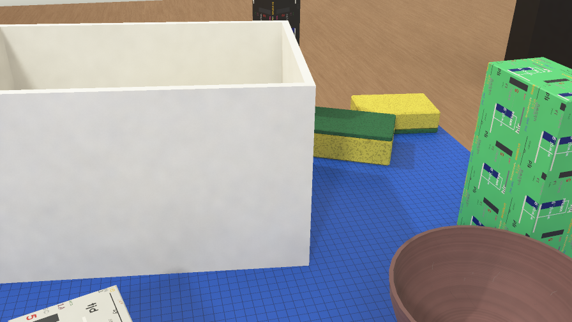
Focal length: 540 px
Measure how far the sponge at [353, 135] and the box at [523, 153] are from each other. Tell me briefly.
Around 23.3 centimeters, point to point.
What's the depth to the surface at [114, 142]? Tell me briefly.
40.5 centimeters, roughly.
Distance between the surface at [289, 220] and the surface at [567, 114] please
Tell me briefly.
approx 22.8 centimeters
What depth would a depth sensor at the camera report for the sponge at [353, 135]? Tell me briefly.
63.5 centimeters or so.
